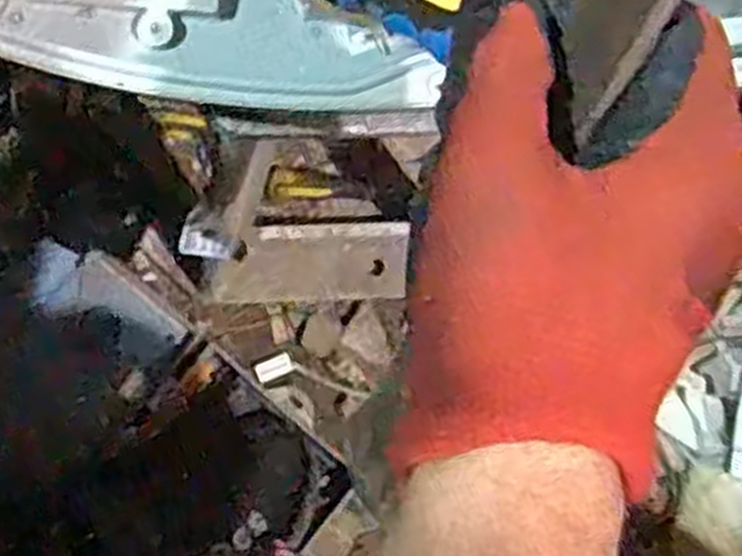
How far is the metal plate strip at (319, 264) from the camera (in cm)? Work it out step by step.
Edge pixels: (210, 266), (407, 260)
True size ≈ 15.8 cm
Apparent size = √((407 - 210)² + (266 - 260)²) = 197 px
Focal length ≈ 1000 px
Distance = focal length · true size / apparent size = 1000 · 15.8 / 197 = 80.2 cm
